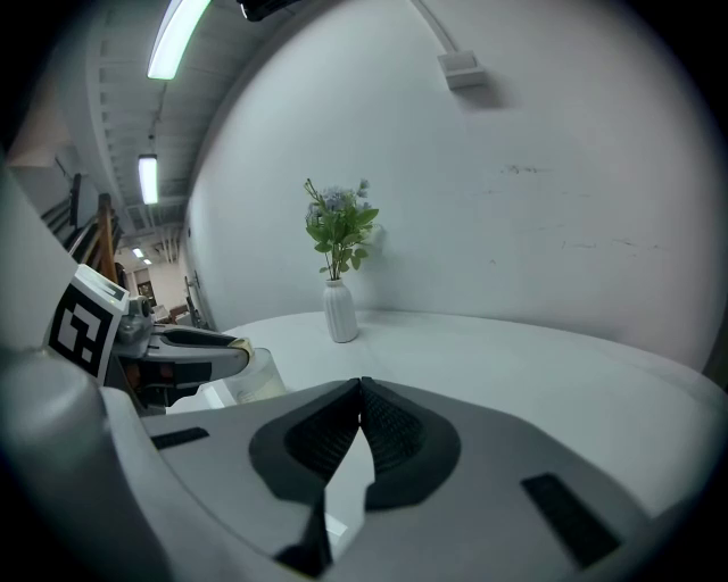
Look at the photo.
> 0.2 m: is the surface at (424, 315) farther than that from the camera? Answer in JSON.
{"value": true}
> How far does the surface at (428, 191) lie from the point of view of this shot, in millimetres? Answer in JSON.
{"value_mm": 325}
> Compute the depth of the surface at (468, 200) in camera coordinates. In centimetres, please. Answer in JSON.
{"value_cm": 29.0}
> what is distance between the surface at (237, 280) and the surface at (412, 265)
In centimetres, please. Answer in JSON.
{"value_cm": 118.7}
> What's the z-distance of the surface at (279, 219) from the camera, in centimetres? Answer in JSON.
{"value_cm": 61.2}
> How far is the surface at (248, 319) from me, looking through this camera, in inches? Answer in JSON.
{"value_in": 43.0}
